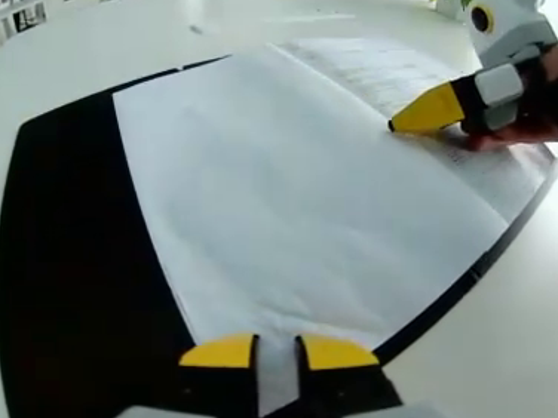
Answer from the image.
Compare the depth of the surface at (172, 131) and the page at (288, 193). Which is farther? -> the surface at (172, 131)
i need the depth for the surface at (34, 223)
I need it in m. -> about 0.156 m
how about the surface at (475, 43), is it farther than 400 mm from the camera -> no
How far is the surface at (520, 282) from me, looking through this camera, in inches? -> about 5.6 in
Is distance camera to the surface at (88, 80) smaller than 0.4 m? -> yes
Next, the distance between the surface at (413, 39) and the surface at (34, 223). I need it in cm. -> about 54.5 cm
